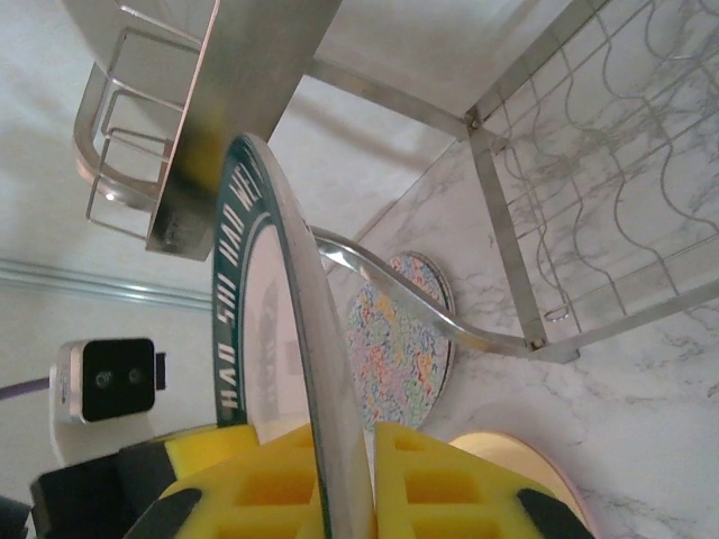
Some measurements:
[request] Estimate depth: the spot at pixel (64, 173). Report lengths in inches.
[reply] 23.4 in.
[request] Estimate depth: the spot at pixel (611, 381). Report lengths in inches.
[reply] 14.4 in.
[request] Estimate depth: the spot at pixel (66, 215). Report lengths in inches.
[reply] 26.5 in.
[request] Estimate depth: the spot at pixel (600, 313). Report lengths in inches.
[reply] 15.2 in.
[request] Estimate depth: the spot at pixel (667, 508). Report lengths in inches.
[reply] 12.4 in.
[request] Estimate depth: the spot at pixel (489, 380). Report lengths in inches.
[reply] 18.9 in.
